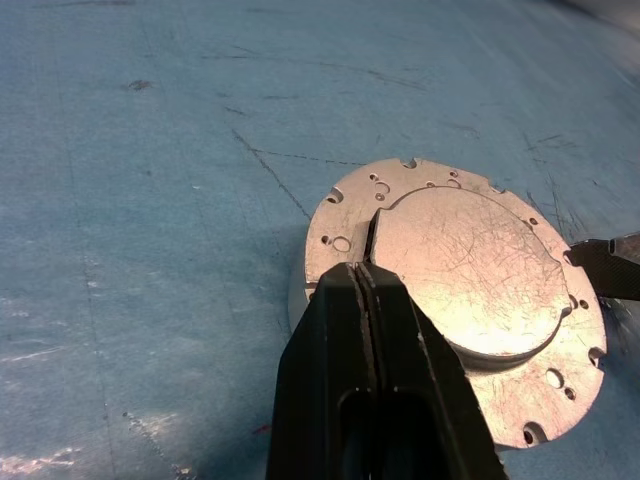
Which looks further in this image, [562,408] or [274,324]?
[274,324]

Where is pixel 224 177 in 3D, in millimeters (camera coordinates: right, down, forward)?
(-38, -26, 159)

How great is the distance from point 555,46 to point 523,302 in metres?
0.446

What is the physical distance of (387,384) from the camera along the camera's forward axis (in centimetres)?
6.1

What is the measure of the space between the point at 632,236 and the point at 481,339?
0.111 m

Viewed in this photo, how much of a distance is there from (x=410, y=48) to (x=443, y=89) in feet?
0.156

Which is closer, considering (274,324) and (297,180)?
(274,324)

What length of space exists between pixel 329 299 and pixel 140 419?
65 mm

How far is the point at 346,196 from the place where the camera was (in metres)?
0.129

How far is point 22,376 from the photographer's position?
98mm

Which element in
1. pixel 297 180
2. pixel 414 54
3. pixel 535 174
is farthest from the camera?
pixel 414 54

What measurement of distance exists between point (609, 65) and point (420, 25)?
30.0cm

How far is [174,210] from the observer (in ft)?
0.466

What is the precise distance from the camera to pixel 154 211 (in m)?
0.139

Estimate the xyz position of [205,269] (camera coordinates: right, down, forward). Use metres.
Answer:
(-0.038, 0.009, 0.133)

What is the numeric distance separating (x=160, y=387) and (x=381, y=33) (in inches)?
11.34

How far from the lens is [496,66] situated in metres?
0.341

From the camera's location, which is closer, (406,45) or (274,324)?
(274,324)

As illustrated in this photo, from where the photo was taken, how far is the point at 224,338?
0.122m

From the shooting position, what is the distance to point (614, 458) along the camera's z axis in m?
0.152

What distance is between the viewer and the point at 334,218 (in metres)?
0.124

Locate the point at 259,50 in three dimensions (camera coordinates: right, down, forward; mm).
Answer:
(-34, -109, 220)

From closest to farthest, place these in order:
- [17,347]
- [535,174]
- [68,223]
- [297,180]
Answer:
[17,347], [68,223], [297,180], [535,174]
